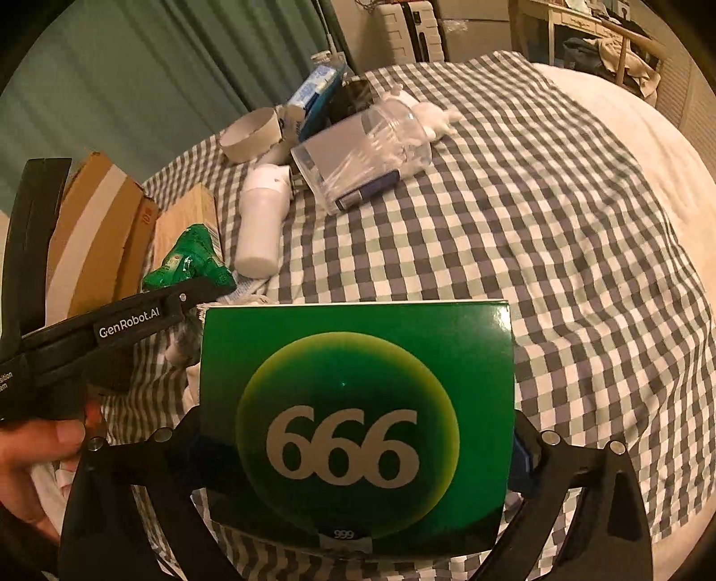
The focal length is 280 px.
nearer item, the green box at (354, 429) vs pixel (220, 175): The green box at (354, 429)
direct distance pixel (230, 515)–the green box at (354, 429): 2.1 inches
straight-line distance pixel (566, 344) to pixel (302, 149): 8.1 inches
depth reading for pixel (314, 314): 3.0 inches
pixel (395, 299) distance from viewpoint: 6.2 inches
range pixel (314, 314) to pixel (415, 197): 5.5 inches
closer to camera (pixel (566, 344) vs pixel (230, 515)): Pixel (230, 515)
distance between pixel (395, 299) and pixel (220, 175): 10.4 inches
